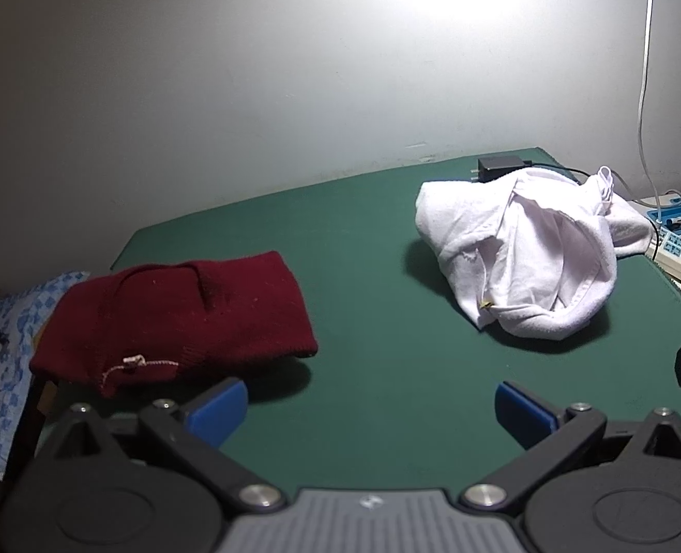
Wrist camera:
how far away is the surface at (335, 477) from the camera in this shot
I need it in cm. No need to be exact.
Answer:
about 26 cm
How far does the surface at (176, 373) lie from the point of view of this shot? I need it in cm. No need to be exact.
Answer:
about 31 cm
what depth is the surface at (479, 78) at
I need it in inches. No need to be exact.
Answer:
about 20 in
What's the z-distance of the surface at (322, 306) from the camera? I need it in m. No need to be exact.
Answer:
about 0.40 m
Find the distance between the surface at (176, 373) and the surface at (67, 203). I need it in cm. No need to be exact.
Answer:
about 57 cm
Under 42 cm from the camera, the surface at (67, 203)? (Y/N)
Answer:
N
